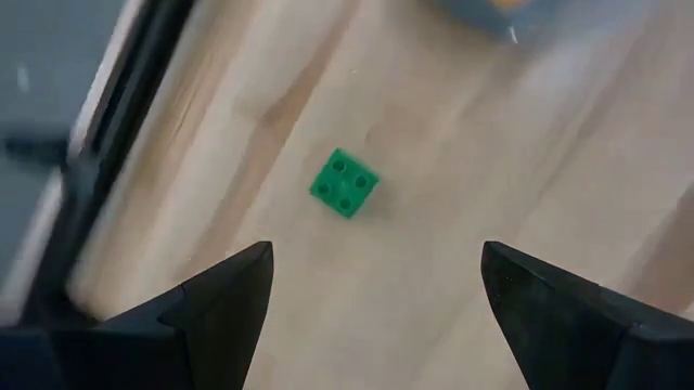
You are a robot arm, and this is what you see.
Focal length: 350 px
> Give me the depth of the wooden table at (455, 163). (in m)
~0.220 metres
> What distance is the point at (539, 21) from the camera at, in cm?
~20.2 centimetres
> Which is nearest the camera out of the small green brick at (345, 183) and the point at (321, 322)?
the small green brick at (345, 183)
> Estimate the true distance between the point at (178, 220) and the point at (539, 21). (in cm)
~26.5 centimetres
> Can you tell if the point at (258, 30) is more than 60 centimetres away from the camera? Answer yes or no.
no
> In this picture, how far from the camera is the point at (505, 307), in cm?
~9.3 centimetres
